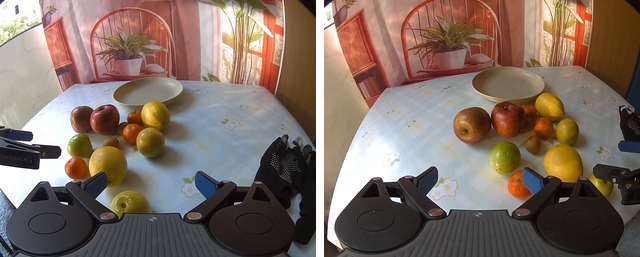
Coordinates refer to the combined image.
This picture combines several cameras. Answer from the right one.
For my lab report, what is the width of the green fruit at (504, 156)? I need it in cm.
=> Around 4.4 centimetres.
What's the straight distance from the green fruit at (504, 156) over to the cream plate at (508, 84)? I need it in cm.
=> Around 26.3 centimetres.
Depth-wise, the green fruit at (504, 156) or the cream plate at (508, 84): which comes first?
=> The green fruit.
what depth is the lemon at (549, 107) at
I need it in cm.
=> Around 25.7 centimetres.
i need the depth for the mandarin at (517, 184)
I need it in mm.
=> Around 177 millimetres.
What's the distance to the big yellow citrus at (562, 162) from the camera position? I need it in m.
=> Around 0.169 metres.
